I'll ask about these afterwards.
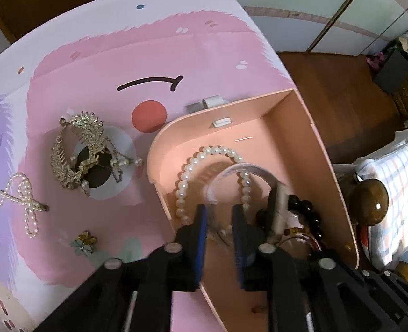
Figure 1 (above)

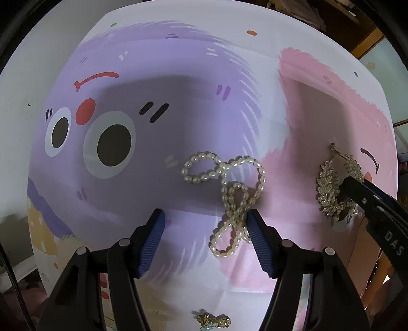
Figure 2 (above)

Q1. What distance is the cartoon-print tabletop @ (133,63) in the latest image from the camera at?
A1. 13.5 centimeters

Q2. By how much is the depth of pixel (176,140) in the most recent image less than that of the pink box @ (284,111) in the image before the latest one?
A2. 3.8 centimeters

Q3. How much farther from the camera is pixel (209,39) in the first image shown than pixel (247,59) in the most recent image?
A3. 7.7 centimeters

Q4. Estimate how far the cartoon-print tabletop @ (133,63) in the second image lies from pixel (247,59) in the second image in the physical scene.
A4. 12.8 centimeters

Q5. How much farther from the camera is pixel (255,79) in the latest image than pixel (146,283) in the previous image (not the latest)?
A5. 7.3 centimeters

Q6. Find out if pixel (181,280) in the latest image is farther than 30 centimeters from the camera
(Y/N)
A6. N

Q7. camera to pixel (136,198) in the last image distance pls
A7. 12.6 centimeters

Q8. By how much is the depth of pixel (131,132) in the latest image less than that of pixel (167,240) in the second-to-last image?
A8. 2.6 centimeters

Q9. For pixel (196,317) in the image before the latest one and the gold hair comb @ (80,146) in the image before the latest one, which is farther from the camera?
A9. The gold hair comb @ (80,146) in the image before the latest one

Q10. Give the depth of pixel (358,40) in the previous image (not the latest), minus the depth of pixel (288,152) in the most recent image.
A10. 84.0 centimeters

